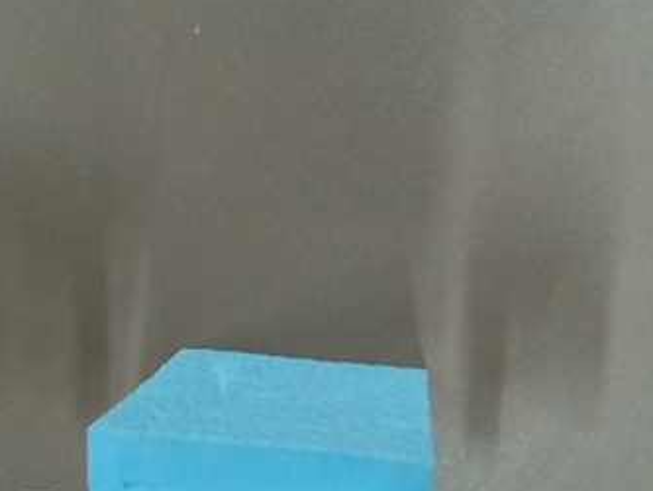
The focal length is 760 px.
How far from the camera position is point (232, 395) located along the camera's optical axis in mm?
145

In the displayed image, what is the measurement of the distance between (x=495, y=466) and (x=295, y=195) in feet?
0.26

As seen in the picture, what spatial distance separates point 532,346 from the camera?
0.579 ft

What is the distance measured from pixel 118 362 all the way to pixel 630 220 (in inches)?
4.96

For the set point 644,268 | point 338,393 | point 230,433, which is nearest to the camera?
point 230,433

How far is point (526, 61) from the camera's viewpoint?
0.17 m

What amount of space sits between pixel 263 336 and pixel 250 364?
0.041ft

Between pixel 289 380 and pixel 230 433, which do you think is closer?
pixel 230 433

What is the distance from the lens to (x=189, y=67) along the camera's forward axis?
0.588 feet

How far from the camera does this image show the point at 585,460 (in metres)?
0.18

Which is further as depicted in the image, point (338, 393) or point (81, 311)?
point (81, 311)

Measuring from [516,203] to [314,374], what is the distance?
0.06 metres

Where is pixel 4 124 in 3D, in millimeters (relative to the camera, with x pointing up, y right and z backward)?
(29, -78, -185)

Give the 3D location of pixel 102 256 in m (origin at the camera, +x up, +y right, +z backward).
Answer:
(-0.003, -0.054, -0.185)

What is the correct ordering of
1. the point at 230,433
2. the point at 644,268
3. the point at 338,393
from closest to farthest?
the point at 230,433 < the point at 338,393 < the point at 644,268

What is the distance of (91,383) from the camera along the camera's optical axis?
0.620 ft

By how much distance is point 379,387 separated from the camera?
6.32 inches

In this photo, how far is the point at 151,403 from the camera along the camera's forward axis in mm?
136

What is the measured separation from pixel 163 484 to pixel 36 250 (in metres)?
0.09

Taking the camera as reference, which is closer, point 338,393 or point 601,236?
point 338,393

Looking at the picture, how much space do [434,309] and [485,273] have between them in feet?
0.05

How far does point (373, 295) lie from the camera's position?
179 mm

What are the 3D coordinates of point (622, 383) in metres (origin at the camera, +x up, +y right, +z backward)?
(-0.032, 0.069, -0.175)
